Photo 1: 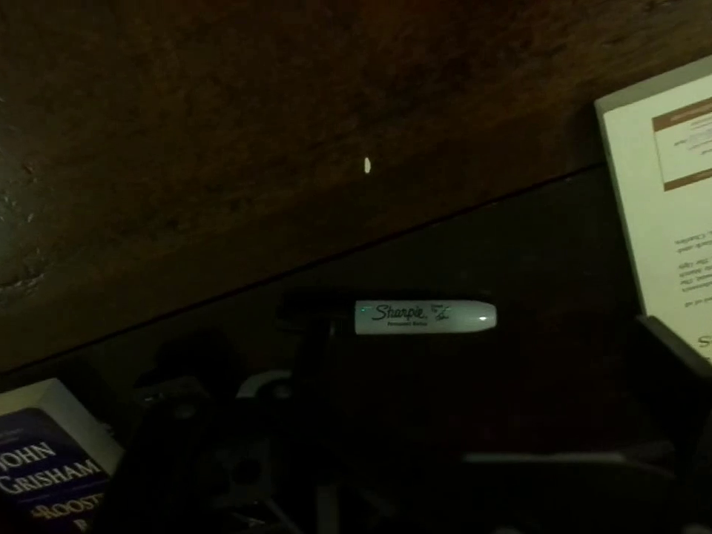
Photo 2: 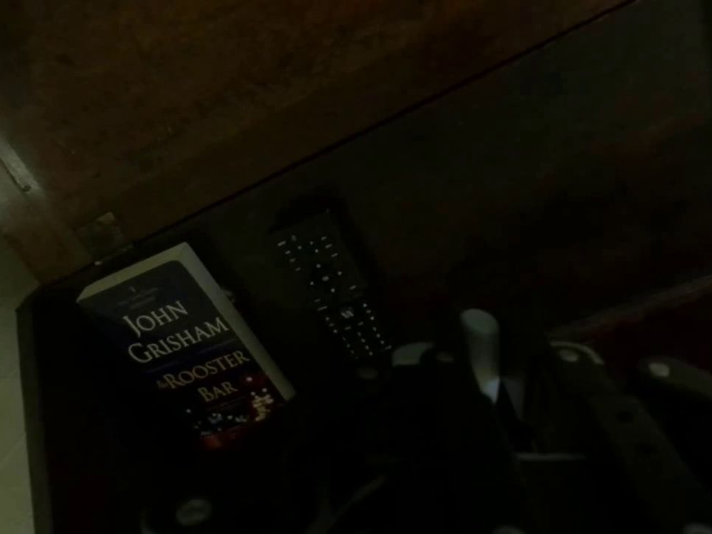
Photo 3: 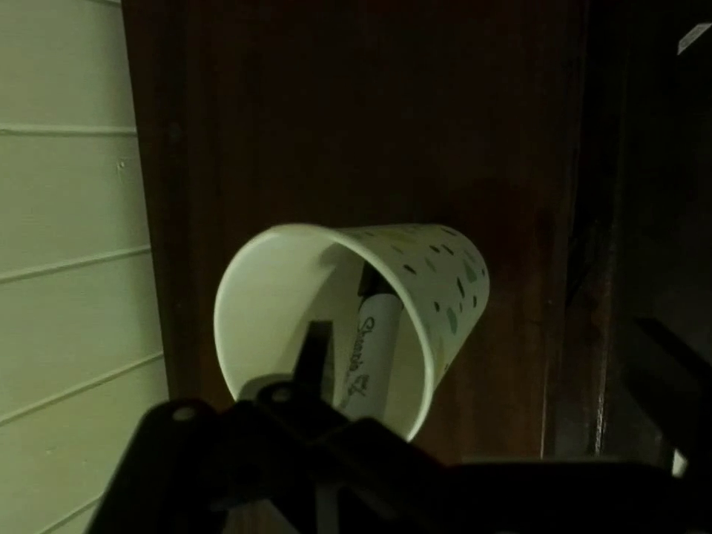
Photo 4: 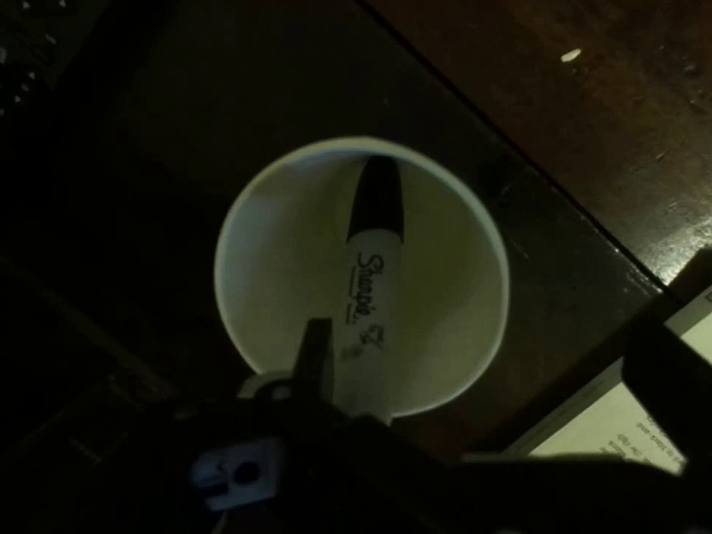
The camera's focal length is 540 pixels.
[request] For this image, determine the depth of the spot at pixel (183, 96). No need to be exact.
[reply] The spot at pixel (183, 96) lies at roughly 27cm from the camera.
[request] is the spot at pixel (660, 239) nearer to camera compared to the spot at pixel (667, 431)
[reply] nope
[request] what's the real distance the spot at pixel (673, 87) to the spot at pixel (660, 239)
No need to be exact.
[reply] A straight line from the spot at pixel (673, 87) to the spot at pixel (660, 239) would be 7cm long.
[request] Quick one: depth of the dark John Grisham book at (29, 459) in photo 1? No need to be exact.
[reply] The dark John Grisham book at (29, 459) in photo 1 lies at roughly 42cm from the camera.
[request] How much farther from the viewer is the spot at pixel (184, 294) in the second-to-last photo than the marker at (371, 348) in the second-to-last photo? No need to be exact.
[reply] Seen from the camera, the spot at pixel (184, 294) in the second-to-last photo lies further off than the marker at (371, 348) in the second-to-last photo by about 19cm.
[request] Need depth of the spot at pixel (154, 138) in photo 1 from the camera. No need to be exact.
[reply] Relative to the camera, the spot at pixel (154, 138) in photo 1 sits at a depth of 32cm.
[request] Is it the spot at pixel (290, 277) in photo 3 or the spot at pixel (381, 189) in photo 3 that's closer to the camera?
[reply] Out of the spot at pixel (290, 277) in photo 3 and the spot at pixel (381, 189) in photo 3, closest to the camera is the spot at pixel (290, 277) in photo 3.
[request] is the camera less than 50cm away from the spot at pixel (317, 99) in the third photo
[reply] yep
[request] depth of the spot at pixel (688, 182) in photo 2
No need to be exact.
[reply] The estimated depth of the spot at pixel (688, 182) in photo 2 from the camera is 38cm.
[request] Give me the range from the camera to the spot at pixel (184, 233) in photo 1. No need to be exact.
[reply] The range from the camera to the spot at pixel (184, 233) in photo 1 is 35cm.
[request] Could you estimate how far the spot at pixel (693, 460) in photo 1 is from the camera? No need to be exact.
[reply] The estimated depth of the spot at pixel (693, 460) in photo 1 from the camera is 8cm.
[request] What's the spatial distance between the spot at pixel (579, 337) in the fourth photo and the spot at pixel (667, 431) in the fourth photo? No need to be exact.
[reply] Straight-line distance, the spot at pixel (579, 337) in the fourth photo to the spot at pixel (667, 431) in the fourth photo: 13cm.
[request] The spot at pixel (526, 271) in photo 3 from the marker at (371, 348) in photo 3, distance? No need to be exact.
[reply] As the crow flies, the spot at pixel (526, 271) in photo 3 to the marker at (371, 348) in photo 3 is 10cm.
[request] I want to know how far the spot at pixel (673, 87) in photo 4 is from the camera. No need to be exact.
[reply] The spot at pixel (673, 87) in photo 4 has a depth from the camera of 23cm.
